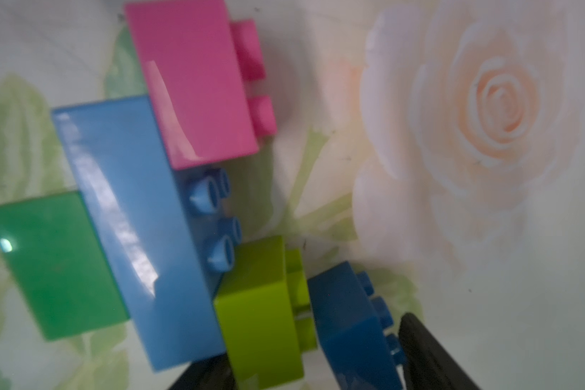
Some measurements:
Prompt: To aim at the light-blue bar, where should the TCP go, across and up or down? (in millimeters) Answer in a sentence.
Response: The alignment correction needed for the light-blue bar in the tool frame is 47 mm to the left and 54 mm up.

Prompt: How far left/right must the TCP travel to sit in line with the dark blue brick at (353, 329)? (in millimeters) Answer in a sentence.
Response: I need to move sideways to line up with the dark blue brick at (353, 329), and the move is 9 mm to the right.

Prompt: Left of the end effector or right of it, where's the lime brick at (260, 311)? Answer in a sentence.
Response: To line up with the lime brick at (260, 311), the gripper must shift left.

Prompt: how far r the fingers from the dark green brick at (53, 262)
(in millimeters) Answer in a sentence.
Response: The straight-line distance between the gripper tips and the dark green brick at (53, 262) is 85 mm.

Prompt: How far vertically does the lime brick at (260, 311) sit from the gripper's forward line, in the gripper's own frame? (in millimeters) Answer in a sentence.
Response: The up/down offset of the lime brick at (260, 311) from the tool axis, in the gripper's own frame, is 31 mm up.

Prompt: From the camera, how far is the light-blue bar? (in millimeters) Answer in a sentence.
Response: From the lens, the light-blue bar is about 59 mm away.

